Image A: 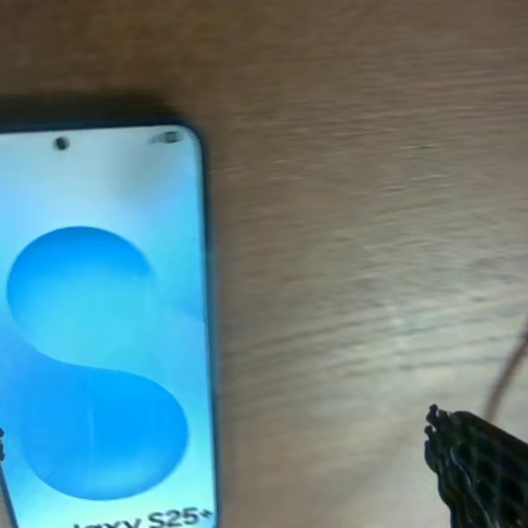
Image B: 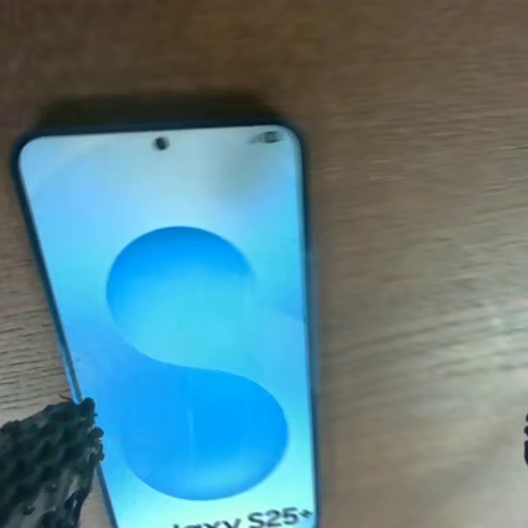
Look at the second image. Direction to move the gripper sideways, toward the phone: left.
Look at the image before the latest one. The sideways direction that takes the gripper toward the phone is left.
